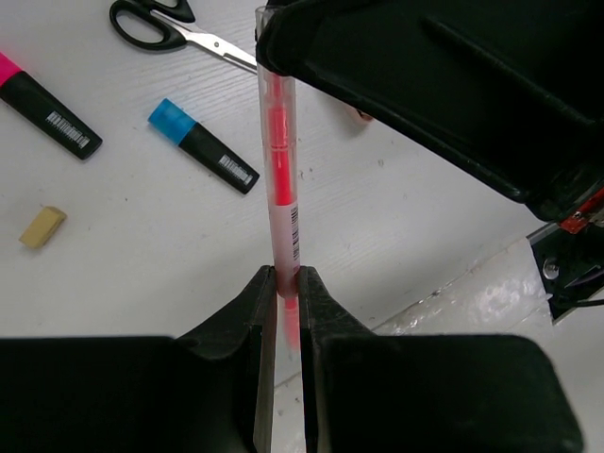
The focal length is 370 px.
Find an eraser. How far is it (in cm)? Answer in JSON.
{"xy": [41, 230], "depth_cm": 28.2}
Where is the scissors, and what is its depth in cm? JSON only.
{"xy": [173, 21], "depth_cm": 31.6}
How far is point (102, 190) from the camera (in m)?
0.312
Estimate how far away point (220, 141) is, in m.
0.332
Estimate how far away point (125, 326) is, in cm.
32.5
